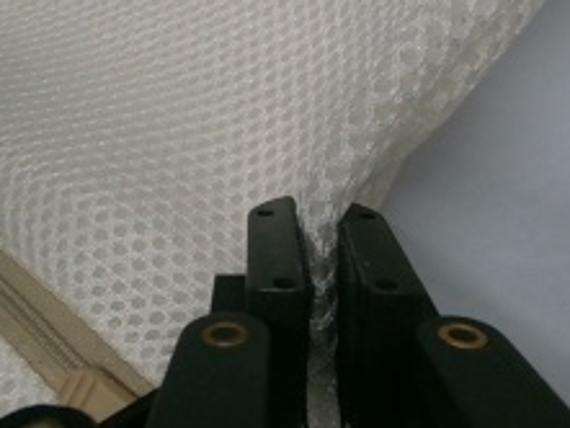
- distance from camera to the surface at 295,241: 9.0 centimeters
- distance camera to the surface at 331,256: 9.6 centimeters
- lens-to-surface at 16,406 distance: 10.0 centimeters
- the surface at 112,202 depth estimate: 12.7 centimeters
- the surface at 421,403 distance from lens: 7.0 centimeters
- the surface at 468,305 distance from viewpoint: 11.1 centimeters
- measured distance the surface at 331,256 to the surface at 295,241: 0.9 centimeters
